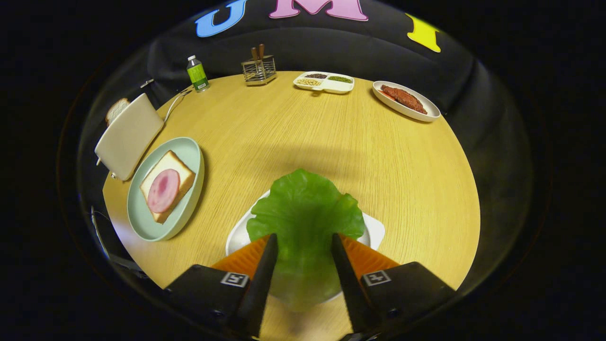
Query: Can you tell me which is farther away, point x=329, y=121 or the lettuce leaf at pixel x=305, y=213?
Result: point x=329, y=121
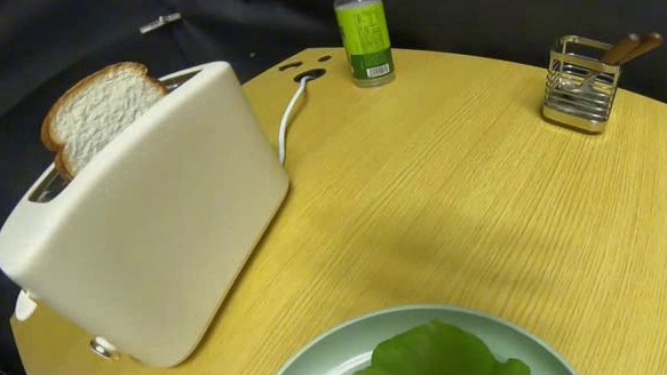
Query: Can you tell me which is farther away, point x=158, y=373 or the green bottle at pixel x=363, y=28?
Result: the green bottle at pixel x=363, y=28
